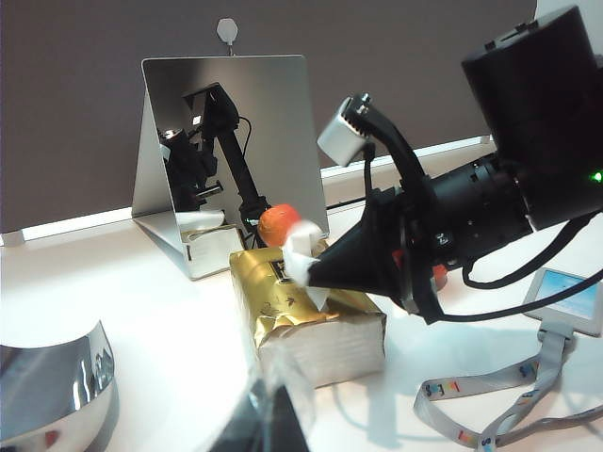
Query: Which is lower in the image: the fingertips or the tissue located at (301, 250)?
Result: the fingertips
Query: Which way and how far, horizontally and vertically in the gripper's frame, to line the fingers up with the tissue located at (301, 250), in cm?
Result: right 0.2 cm, then down 8.2 cm
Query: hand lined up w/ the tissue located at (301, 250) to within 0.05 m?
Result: no
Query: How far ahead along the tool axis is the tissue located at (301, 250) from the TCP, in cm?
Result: around 19.4 cm
